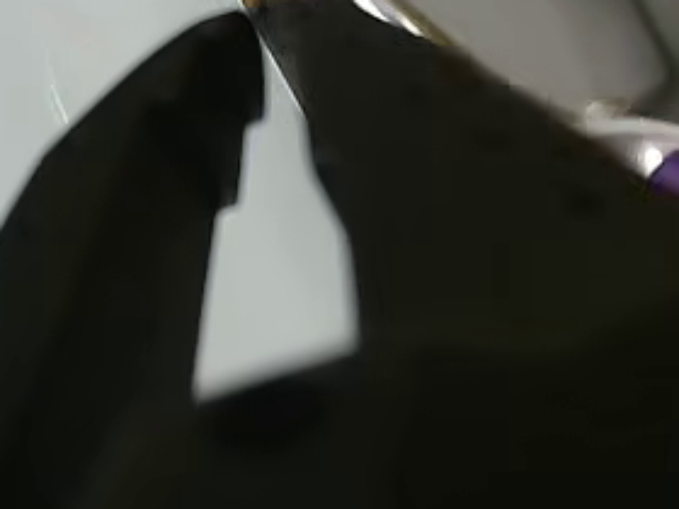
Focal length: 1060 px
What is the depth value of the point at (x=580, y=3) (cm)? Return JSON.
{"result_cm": 43.9}
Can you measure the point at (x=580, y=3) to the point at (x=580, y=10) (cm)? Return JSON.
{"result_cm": 0.3}
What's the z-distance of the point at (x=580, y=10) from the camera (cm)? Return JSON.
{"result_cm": 44.1}
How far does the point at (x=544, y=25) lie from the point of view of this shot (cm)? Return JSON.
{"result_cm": 46.4}
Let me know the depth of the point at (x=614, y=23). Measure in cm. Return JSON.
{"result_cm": 42.8}
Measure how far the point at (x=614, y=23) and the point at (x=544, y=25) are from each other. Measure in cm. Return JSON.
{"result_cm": 4.4}
